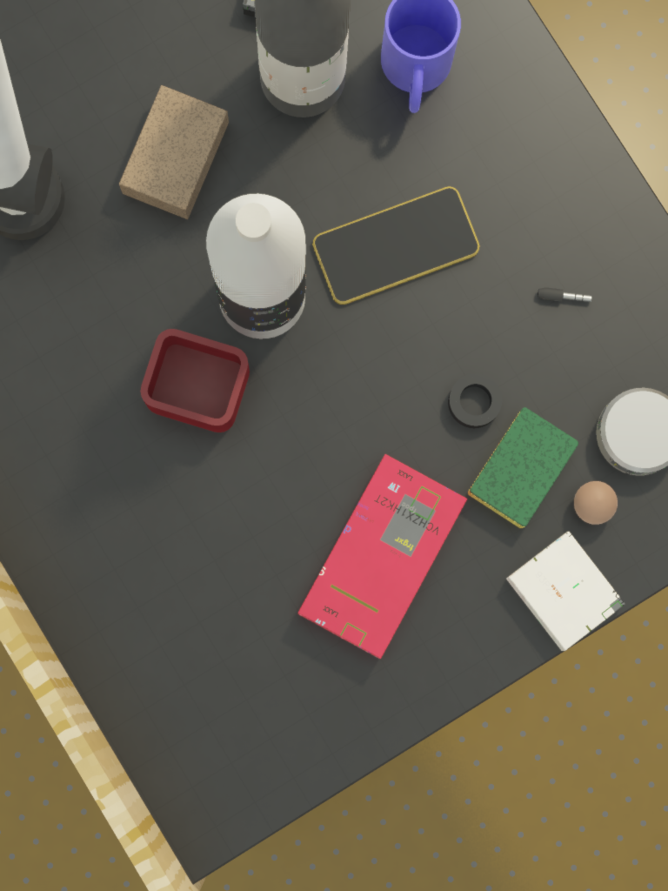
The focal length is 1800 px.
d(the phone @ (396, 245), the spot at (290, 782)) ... 0.55 m
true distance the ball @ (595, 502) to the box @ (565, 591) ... 0.09 m
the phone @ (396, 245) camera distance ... 1.82 m
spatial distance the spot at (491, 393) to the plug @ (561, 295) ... 0.12 m
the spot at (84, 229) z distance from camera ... 1.83 m
